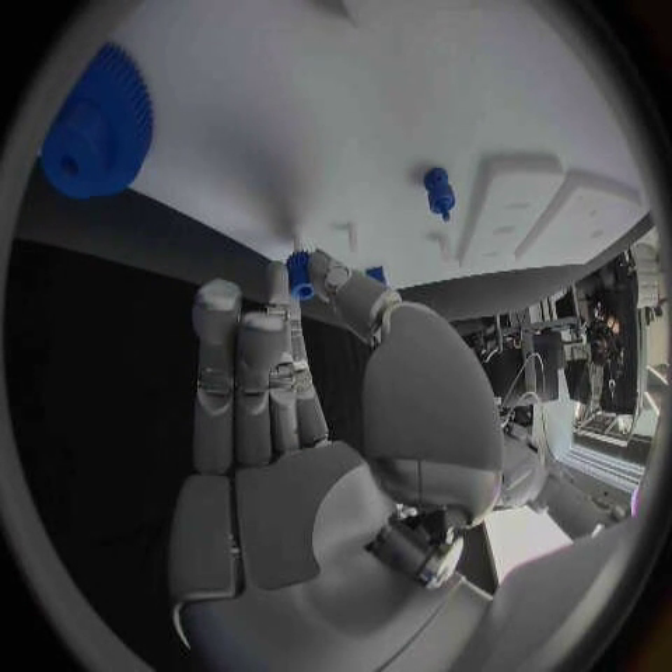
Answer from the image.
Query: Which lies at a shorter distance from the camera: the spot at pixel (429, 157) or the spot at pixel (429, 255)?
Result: The spot at pixel (429, 157)
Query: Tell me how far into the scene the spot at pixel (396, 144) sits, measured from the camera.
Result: 6.5 cm
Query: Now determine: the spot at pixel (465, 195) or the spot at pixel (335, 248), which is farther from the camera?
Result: The spot at pixel (335, 248)
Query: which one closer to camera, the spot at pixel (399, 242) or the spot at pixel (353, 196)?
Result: The spot at pixel (353, 196)
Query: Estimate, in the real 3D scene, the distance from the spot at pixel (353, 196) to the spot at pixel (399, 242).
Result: 6.4 cm
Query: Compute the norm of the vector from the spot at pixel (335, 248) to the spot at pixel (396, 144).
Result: 9.0 cm
